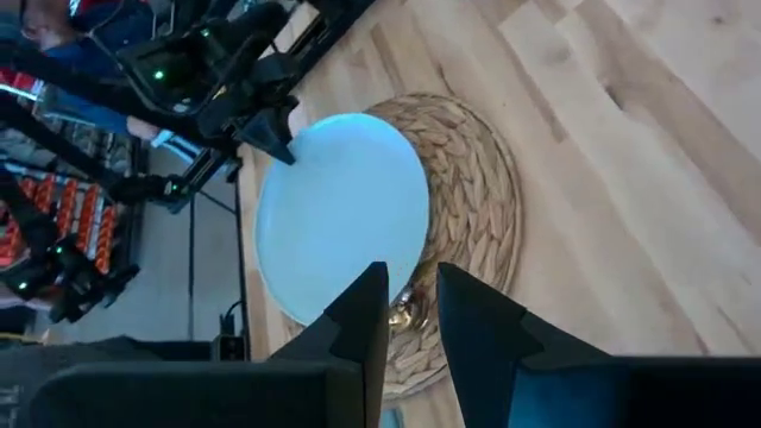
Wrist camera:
Q1. How much further along its pointing direction must the tool tip go to reach the level of the plate at pixel <341, 213>?
A1. 15.0 inches forward.

Q2. The plate at pixel <341, 213> is to the right of the end effector, true? Answer yes or no.
A2. No.

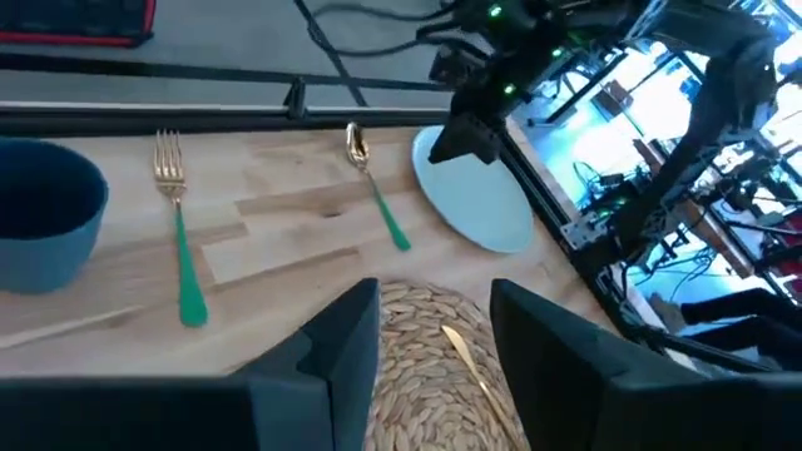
Q3. How much further along its pointing direction must the tool tip go to reach the level of the green handle at pixel <193, 312>?
A3. 8.5 inches forward.

Q4. The green handle at pixel <193, 312> is to the right of the end effector, true? Answer yes or no.
A4. No.

